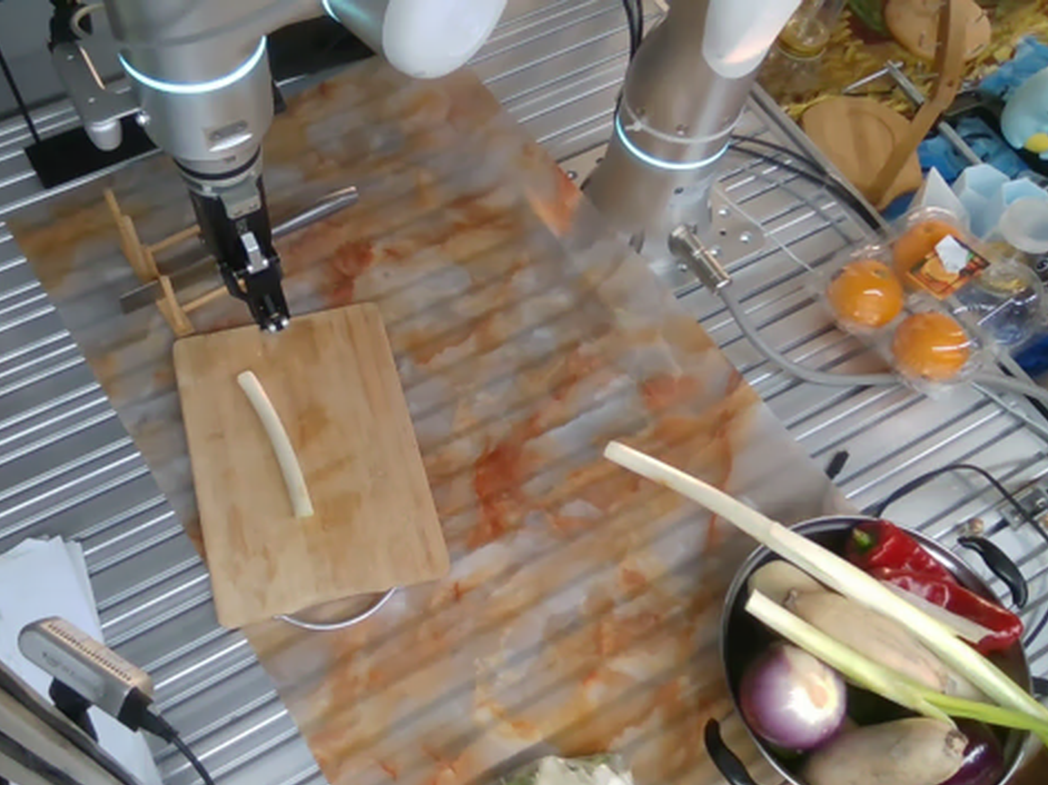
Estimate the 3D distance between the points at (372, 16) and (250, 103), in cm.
13.0
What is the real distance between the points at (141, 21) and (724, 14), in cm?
51.7
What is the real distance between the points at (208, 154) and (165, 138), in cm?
3.1
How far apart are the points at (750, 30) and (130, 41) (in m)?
0.559
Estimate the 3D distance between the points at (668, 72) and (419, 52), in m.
0.444
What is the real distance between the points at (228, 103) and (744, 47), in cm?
50.6
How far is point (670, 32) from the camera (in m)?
0.967
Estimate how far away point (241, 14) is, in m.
0.656
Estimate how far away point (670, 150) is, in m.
1.068
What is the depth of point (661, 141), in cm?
106.3
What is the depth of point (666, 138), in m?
1.057
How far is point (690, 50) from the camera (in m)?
0.958
